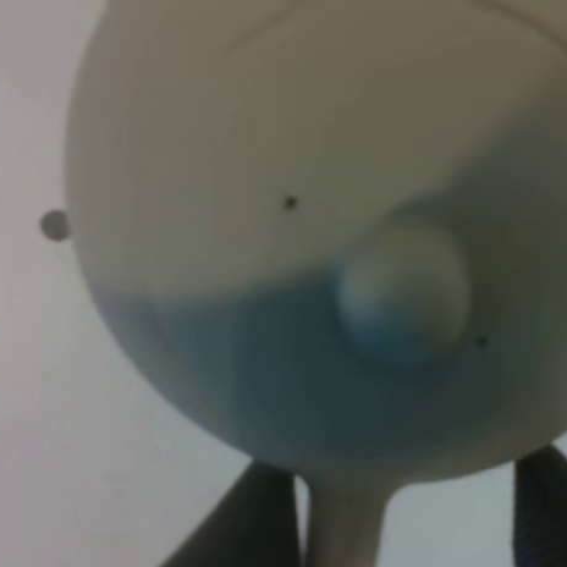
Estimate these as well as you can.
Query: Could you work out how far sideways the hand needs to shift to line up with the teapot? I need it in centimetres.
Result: Left 0.4 centimeters.
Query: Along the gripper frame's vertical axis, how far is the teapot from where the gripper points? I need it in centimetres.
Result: Up 4.9 centimeters.
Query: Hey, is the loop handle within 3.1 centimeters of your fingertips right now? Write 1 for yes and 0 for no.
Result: 1
